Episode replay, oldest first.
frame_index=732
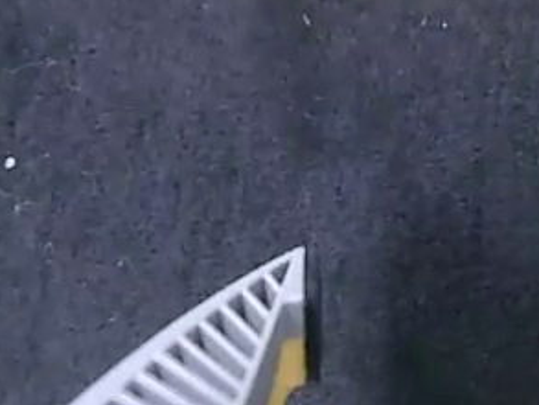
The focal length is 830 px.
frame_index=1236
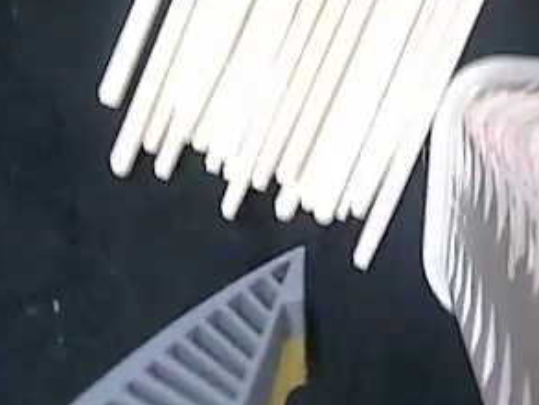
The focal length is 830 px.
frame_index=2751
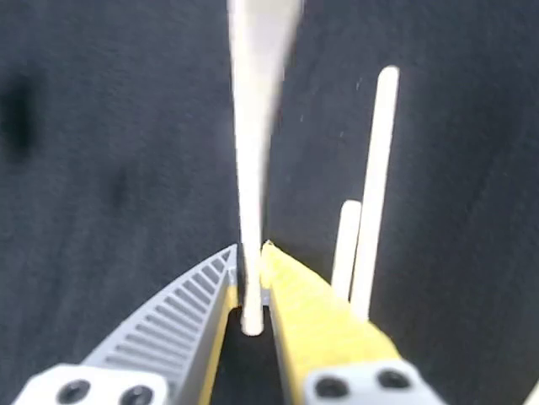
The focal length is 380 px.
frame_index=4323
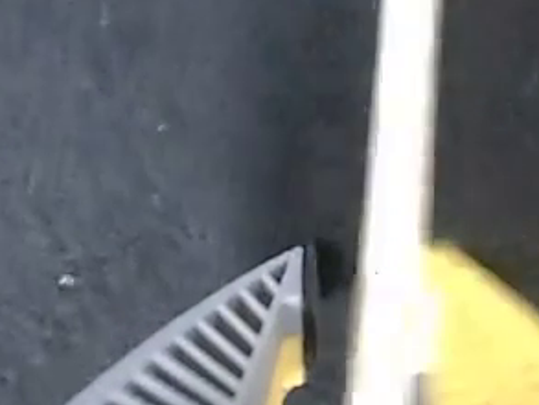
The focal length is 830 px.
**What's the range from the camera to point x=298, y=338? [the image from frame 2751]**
Approx. 0.089 m.

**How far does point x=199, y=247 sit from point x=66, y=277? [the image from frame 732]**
Approx. 0.026 m.

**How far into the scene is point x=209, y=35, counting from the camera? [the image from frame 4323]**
Approx. 0.105 m.

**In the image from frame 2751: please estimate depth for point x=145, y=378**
Approx. 0.073 m.

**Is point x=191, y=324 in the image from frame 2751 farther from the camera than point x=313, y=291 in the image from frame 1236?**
No.

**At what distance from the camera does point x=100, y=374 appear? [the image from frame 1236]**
Approx. 0.246 m.

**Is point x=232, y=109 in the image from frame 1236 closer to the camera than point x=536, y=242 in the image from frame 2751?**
No.

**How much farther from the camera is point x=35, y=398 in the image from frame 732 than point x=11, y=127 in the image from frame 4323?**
0.045 m.

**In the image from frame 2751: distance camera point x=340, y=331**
Approx. 0.091 m.

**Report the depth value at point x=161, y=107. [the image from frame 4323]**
Approx. 0.110 m.

